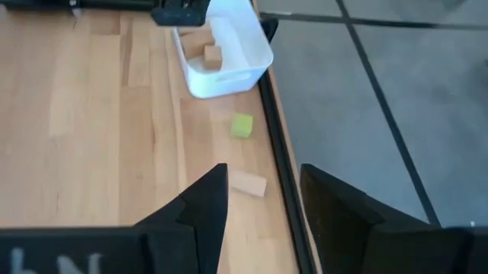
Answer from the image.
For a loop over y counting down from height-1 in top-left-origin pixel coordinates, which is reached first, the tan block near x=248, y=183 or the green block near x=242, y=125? the tan block
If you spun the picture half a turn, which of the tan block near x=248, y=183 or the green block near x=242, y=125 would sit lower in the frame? the green block
